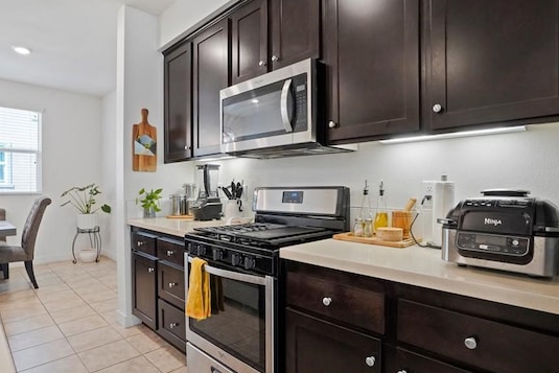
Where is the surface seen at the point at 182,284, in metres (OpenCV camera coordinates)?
(-0.65, 0.66, 2.16)

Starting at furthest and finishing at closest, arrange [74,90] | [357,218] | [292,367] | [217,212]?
[74,90] → [217,212] → [357,218] → [292,367]

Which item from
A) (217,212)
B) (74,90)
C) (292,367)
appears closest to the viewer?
(292,367)

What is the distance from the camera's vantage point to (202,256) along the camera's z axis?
1861 millimetres

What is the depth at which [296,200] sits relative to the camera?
2.16 m

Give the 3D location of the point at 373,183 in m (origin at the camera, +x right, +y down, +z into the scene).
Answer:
(0.54, -0.02, 1.85)

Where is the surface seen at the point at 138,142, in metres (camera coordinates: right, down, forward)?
(-1.25, -0.39, 2.88)

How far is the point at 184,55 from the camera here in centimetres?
277

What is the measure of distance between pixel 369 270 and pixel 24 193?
5.64 m

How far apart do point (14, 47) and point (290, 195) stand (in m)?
3.79

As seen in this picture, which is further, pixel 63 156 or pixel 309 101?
pixel 63 156

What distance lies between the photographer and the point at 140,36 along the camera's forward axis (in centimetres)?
292

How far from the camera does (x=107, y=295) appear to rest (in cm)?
365

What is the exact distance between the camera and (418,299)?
1.09 metres

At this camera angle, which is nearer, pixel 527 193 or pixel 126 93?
pixel 527 193

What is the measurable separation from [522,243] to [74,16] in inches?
148

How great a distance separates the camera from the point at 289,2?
1859 mm

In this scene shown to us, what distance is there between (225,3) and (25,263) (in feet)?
12.6

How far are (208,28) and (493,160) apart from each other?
2139mm

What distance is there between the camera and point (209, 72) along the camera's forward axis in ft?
8.15

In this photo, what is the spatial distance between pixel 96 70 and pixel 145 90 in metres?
2.07

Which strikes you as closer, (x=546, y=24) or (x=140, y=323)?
(x=546, y=24)

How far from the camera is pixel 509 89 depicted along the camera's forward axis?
3.70 ft
